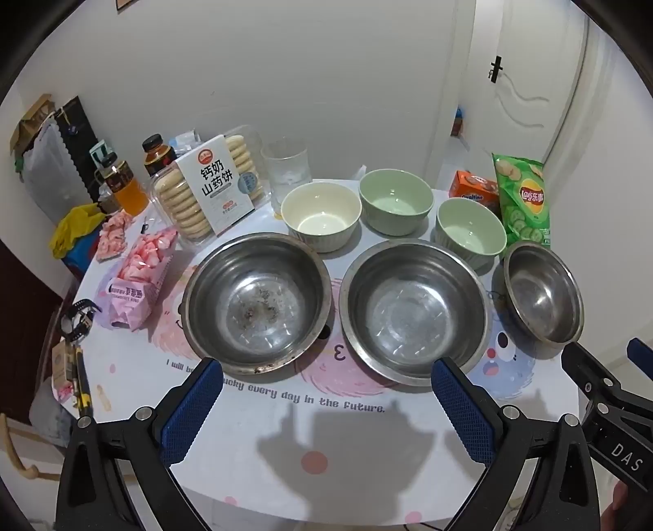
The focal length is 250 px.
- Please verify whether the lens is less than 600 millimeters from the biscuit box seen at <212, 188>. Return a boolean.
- true
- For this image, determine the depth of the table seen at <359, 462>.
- 230 millimeters
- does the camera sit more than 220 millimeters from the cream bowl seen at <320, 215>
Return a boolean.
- true
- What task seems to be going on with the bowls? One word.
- Arranging
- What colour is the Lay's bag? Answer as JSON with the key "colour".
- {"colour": "green"}
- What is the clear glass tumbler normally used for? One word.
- Drinking
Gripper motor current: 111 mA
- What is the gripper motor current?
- The gripper motor current is 111 mA.
